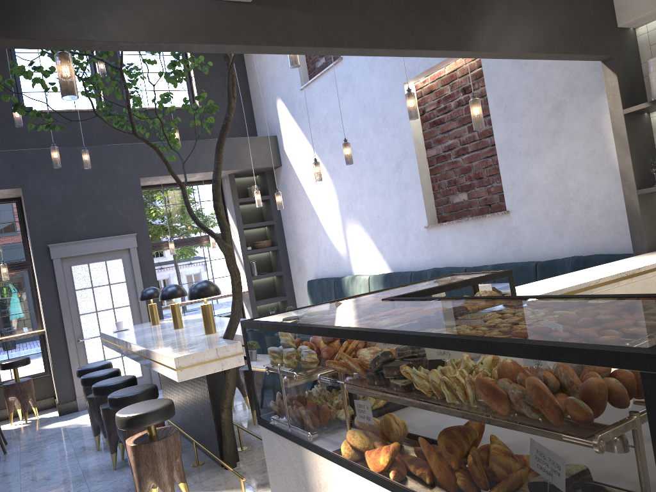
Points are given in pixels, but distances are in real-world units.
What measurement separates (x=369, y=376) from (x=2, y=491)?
459cm

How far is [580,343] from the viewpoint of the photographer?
0.99 meters

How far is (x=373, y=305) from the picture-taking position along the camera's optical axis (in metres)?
2.19

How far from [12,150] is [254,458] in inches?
212

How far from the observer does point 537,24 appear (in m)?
3.49

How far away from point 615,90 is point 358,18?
207cm

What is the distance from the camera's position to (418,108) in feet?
20.7

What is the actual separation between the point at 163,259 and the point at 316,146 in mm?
3018

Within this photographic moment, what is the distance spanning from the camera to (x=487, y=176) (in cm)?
557

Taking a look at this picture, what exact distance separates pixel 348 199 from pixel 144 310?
3.23 m

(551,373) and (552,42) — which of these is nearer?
(551,373)

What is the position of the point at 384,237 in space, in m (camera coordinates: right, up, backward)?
(0.70, 0.16, -6.99)

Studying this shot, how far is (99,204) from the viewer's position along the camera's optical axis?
781cm

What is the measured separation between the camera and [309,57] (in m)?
8.22

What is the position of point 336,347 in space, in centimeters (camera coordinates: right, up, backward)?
(2, -29, -173)

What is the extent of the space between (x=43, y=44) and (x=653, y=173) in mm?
3793

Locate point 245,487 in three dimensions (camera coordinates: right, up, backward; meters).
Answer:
(-0.58, -1.65, -3.96)

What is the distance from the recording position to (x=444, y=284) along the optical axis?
2.48m

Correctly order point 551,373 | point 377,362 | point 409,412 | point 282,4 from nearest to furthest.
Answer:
point 551,373 < point 409,412 < point 377,362 < point 282,4

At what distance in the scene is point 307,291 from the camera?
29.8ft

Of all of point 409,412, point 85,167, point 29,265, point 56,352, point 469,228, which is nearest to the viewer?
point 409,412

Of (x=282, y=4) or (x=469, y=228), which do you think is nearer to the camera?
(x=282, y=4)
